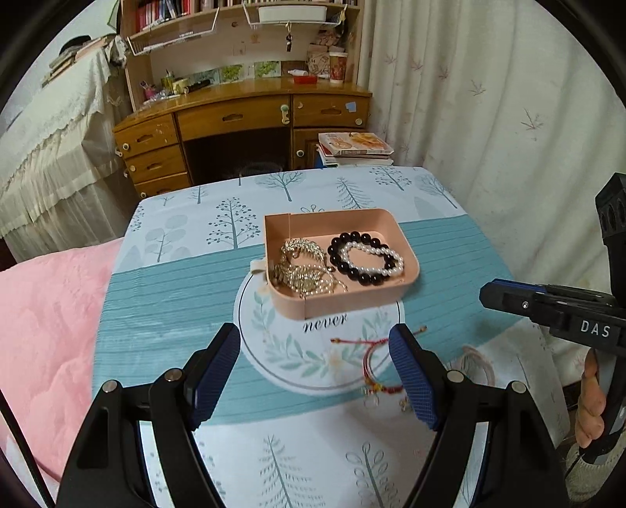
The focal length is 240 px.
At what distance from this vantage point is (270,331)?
262 mm

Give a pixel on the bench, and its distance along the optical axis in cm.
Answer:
(450, 257), 33.8 cm

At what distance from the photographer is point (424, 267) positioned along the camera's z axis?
1.062 ft

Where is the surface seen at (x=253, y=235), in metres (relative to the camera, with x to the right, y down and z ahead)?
(-0.087, -0.044, 0.352)

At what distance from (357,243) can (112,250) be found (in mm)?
640

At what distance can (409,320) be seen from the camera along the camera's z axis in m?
0.272

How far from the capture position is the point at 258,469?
0.166 meters

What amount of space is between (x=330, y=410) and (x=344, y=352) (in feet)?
0.217

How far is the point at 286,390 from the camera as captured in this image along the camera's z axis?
221 millimetres

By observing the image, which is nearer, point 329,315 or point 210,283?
point 329,315

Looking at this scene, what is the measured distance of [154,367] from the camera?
8.73 inches

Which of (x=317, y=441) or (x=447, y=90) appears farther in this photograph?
(x=447, y=90)

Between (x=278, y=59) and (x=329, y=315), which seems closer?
(x=329, y=315)

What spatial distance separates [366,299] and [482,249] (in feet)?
0.883

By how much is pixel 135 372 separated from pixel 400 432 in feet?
1.013

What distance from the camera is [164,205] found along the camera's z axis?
0.400m

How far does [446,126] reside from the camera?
50.6 centimetres

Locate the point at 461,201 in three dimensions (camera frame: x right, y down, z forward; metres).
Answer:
(0.390, -0.165, 0.526)
